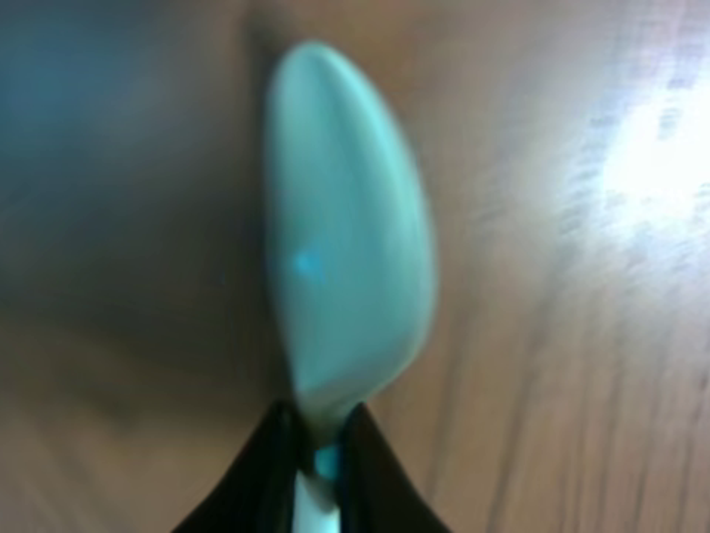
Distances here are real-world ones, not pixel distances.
Query: how far the spot at pixel (509, 424) from the spot at pixel (290, 302)
Don't use digits.
Result: five centimetres
Query: Is the spot at pixel (509, 424) less than 4 centimetres away from where the picture was taken? Answer yes or no.
Result: no
Query: camera to the spot at pixel (358, 123) distance pls
Don't use digits.
Result: seven centimetres
Query: How far is the spot at pixel (58, 255) from where the picture was taken? Don't use digits.
Result: nine centimetres
Query: Checking: how far is the spot at pixel (12, 116) from the spot at pixel (372, 111)? Don't use digits.
Result: six centimetres
Query: What is the depth value of the spot at pixel (407, 326)? Don't use digits.
Result: nine centimetres
